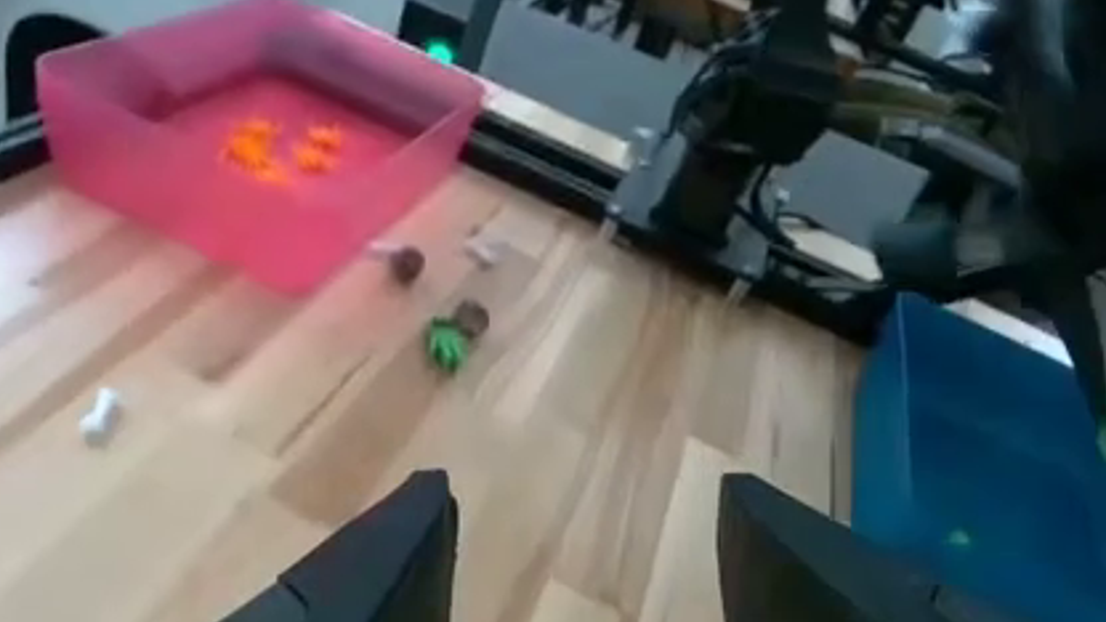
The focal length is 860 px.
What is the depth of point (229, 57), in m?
0.629
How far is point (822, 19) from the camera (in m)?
0.564
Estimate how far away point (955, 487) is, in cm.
54.8
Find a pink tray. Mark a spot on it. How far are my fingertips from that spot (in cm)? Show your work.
Where the fingertips would meet: at (595, 519), depth ≈ 11.0 cm
Pink tray: at (147, 94), depth ≈ 55.7 cm
Forward = object depth − fingertip depth = 55.7 − 11.0 = 44.7 cm
Right of the fingertips ≈ -24.9 cm
Down from the fingertips ≈ -19.7 cm
Distance = √(forward² + right² + down²) = √(44.7² + (-24.9)² + (-19.7)²) = 54.8 cm
